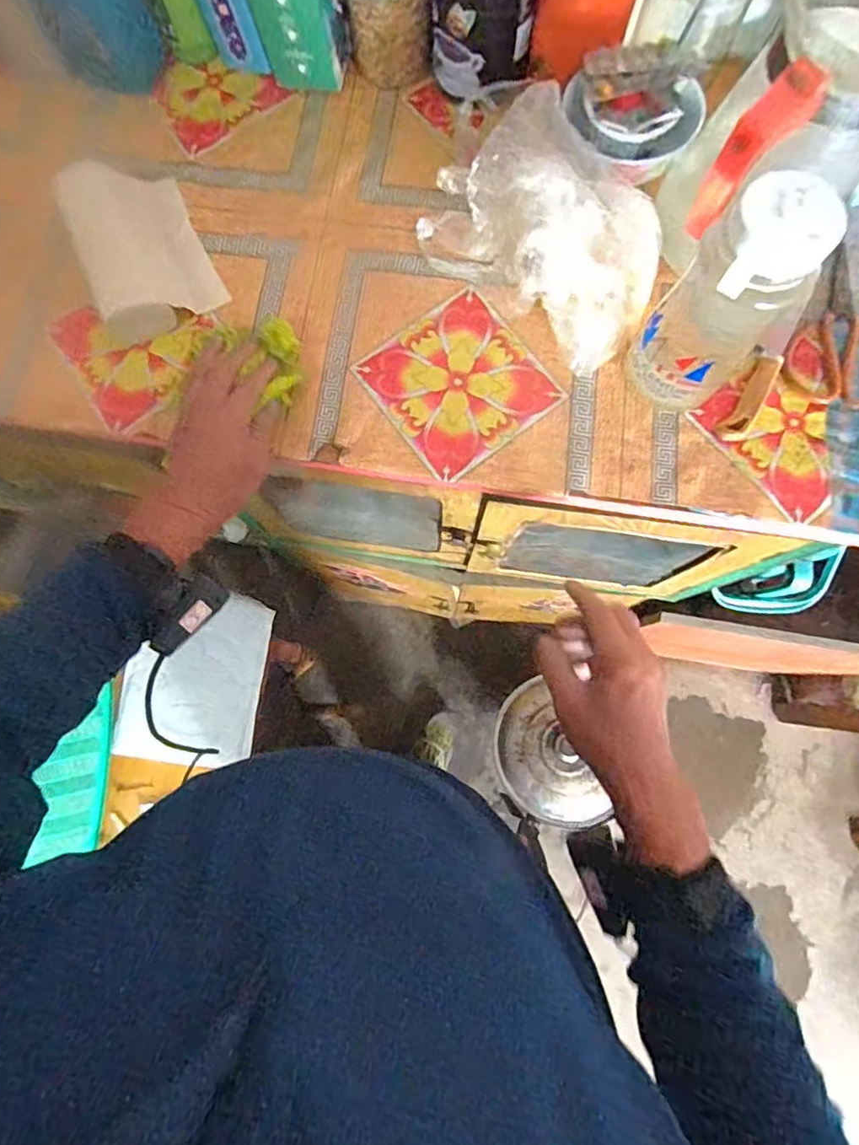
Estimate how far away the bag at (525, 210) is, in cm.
52.6
